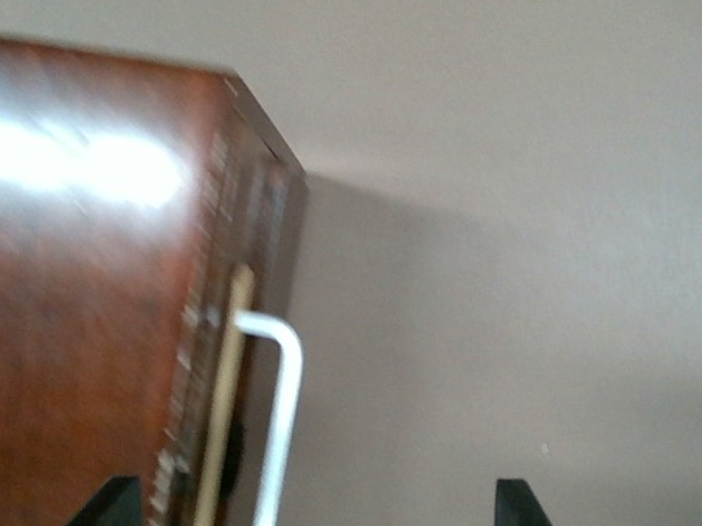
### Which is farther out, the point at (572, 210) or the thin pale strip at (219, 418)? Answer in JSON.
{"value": "point at (572, 210)"}

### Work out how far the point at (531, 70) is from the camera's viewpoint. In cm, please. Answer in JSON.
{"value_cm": 42.1}

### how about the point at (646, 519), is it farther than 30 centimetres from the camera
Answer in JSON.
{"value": true}

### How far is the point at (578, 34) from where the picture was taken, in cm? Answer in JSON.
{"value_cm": 42.0}

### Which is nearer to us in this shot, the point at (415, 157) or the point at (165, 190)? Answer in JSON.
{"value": "point at (165, 190)"}

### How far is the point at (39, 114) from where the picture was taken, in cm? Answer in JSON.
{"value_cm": 21.9}

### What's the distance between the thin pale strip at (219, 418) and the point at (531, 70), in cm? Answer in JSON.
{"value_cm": 31.5}

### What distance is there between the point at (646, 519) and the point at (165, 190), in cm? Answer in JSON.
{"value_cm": 38.9}

